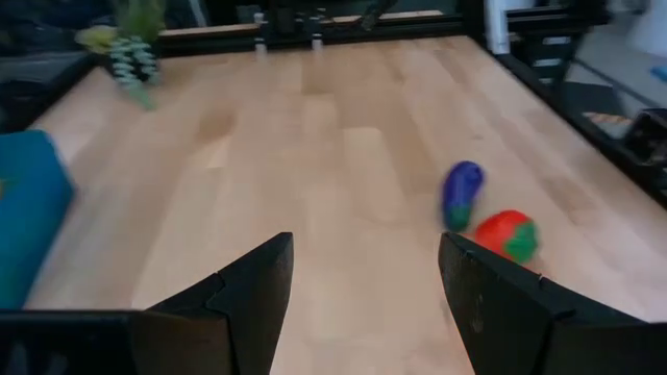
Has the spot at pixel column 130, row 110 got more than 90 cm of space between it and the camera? No
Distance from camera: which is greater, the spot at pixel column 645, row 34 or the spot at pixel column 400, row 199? The spot at pixel column 645, row 34
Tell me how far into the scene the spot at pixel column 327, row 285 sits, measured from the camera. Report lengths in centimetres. About 26.2 cm
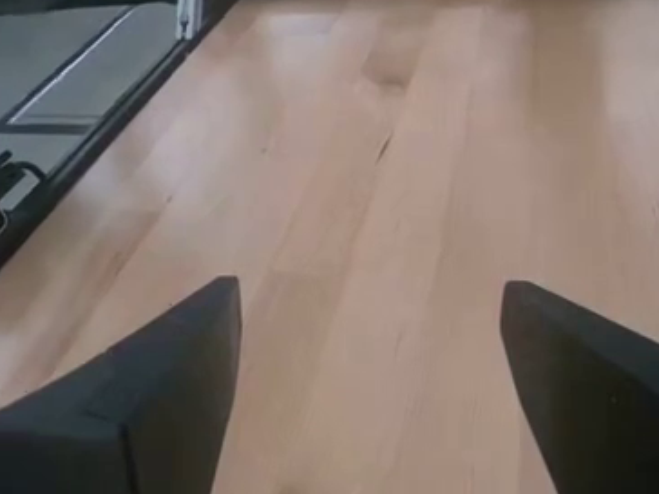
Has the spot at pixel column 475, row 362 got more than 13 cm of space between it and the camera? Yes
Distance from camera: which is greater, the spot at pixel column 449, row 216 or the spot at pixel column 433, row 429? The spot at pixel column 449, row 216
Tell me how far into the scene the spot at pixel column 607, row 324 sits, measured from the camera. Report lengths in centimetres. About 8.8 cm
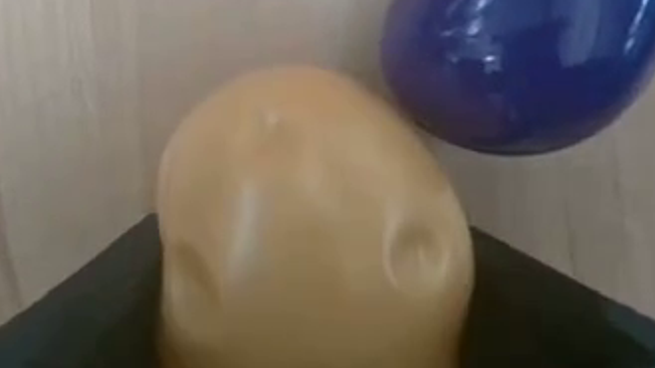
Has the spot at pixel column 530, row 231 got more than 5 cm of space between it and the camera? Yes
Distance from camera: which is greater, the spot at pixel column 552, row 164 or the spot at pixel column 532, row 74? The spot at pixel column 552, row 164
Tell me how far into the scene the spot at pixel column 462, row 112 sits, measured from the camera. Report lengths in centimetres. About 6.9 cm
